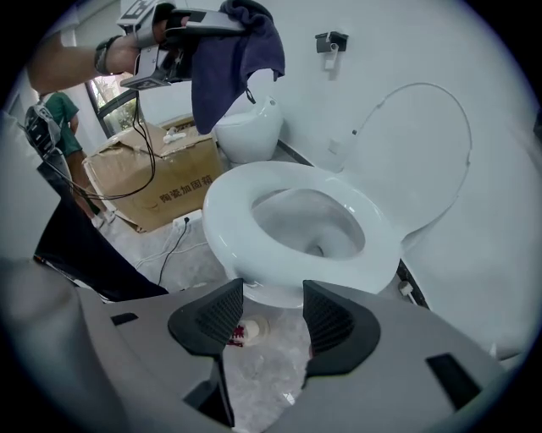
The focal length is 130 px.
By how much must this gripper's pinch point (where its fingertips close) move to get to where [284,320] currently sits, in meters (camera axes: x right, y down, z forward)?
(0.055, 0.405, 0.369)

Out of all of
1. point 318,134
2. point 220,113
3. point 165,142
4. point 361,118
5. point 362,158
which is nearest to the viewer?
point 220,113

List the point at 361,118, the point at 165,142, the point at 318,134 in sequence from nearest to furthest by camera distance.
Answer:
the point at 361,118, the point at 165,142, the point at 318,134

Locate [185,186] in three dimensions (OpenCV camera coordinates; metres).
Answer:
(-0.523, -0.186, 0.663)

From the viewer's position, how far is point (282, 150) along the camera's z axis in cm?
143.0

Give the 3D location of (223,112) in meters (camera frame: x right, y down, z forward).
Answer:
(-0.074, -0.156, 0.150)

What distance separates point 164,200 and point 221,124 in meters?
0.76

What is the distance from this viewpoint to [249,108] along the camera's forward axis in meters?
1.26

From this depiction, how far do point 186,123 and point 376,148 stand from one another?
1.27 meters

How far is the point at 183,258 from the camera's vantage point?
616 millimetres

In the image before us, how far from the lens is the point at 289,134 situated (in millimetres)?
1226

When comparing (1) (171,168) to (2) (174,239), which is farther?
(2) (174,239)

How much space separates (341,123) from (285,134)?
0.77 meters

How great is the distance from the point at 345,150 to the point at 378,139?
0.50 m

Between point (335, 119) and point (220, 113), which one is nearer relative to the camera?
point (220, 113)

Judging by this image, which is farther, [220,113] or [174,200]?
[174,200]

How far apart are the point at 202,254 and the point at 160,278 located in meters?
0.29

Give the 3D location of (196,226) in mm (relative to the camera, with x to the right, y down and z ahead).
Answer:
(-486, 55, 745)

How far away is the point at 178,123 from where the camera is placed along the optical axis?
0.76 m

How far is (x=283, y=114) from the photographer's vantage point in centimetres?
115.8

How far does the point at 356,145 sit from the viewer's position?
1.187 ft

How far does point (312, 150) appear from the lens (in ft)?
3.34

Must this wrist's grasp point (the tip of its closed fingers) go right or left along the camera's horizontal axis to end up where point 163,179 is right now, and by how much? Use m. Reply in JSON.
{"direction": "left", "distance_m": 0.595}

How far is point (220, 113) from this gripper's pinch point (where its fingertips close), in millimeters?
223

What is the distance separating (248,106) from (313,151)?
40.44 inches

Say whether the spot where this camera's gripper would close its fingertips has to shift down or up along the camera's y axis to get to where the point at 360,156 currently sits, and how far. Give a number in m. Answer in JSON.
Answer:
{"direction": "up", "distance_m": 0.260}

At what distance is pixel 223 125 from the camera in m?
0.90
